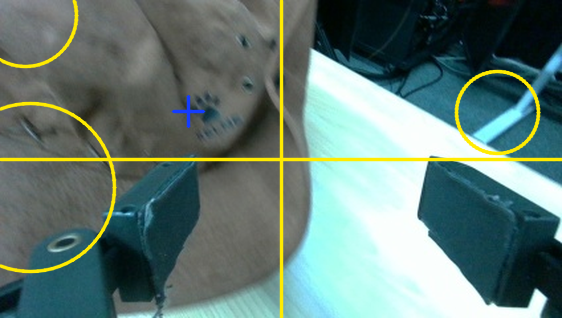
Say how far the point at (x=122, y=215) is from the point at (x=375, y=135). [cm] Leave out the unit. 40.0
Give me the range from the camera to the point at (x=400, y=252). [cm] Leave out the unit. 29.7
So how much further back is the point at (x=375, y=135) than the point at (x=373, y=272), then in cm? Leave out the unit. 13.7
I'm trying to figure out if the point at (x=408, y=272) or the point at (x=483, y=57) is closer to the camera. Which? point at (x=408, y=272)
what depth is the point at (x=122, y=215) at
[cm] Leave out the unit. 6.3
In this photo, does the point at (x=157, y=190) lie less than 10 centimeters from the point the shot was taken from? Yes
